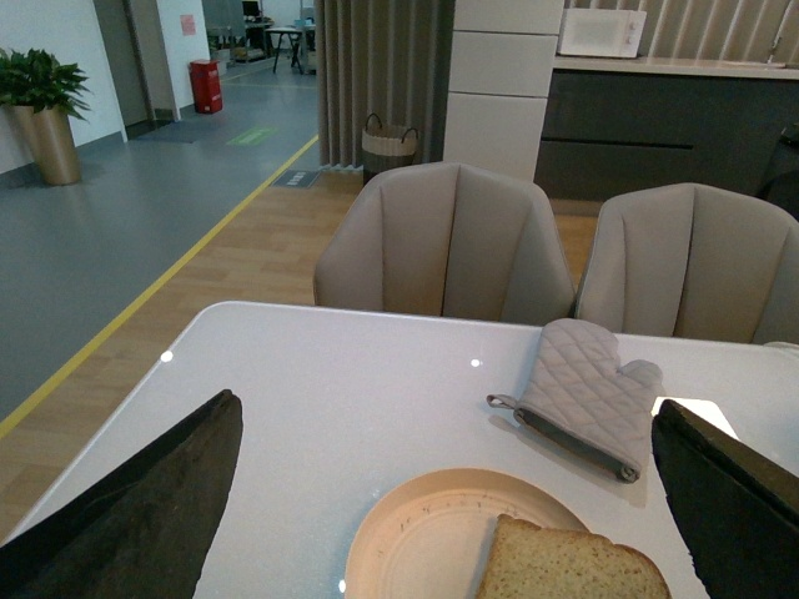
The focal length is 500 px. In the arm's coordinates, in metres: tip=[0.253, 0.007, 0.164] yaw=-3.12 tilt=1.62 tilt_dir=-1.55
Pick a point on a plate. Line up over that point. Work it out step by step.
Plate: at (425, 537)
Spot straight below the gripper: below the picture
Gap right in the picture ≈ 0.026 m
Gap up in the picture ≈ 0.226 m
Picture right, in the arm's axes = (cos(yaw), sin(yaw)) = (cos(-3.12), sin(-3.12)) = (-1.000, -0.022)
Picture up, in the arm's axes = (-sin(yaw), cos(yaw)) = (0.022, -1.000)
Move = gap right · picture right + gap up · picture up = 0.026 · (-1.000, -0.022) + 0.226 · (0.022, -1.000) = (-0.021, -0.227) m
Goal = tip + move = (0.253, 0.007) + (-0.021, -0.227) = (0.232, -0.220) m
Length of the move = √((-0.021)² + (-0.227)²) = 0.228 m
Lined up to begin with (within 0.02 m)? 0.228 ≥ 0.02, so no
